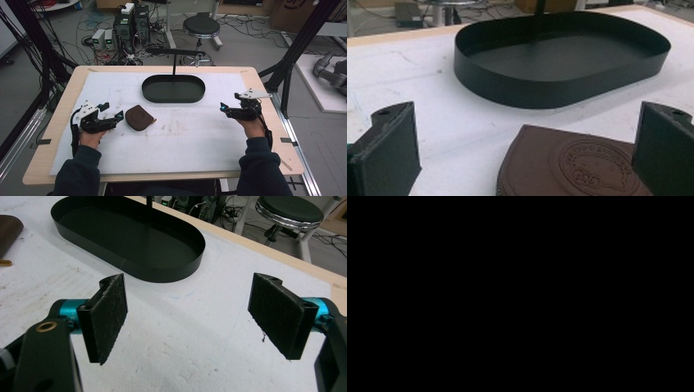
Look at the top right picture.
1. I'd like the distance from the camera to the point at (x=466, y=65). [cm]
Looks like 27.7cm.
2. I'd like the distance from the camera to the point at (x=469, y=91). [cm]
Looks like 28.4cm.
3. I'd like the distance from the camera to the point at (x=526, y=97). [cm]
Looks like 26.8cm.
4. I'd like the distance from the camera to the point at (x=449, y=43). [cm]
Looks like 37.7cm.
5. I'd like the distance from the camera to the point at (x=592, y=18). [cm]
Looks like 46.8cm.
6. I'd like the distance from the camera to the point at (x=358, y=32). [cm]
Looks like 176.7cm.
